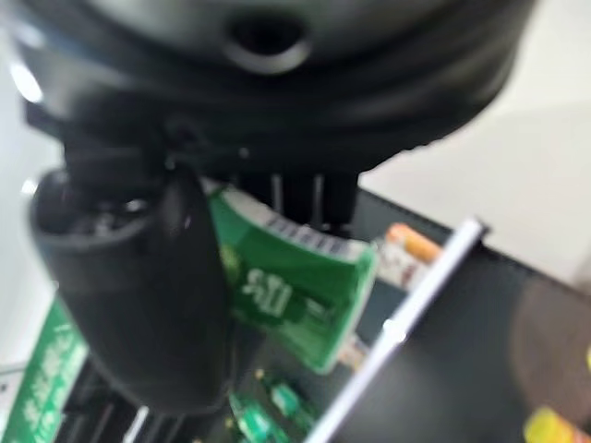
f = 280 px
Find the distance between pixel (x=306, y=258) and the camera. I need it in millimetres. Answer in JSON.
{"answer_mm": 81}
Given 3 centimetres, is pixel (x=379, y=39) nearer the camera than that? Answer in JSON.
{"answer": false}
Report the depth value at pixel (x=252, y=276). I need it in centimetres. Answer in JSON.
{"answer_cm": 8.0}
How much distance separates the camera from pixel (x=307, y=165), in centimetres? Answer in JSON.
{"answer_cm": 7.4}
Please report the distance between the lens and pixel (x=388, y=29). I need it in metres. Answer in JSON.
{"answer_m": 0.045}
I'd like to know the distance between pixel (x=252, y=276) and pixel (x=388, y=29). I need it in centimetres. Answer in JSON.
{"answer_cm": 6.4}
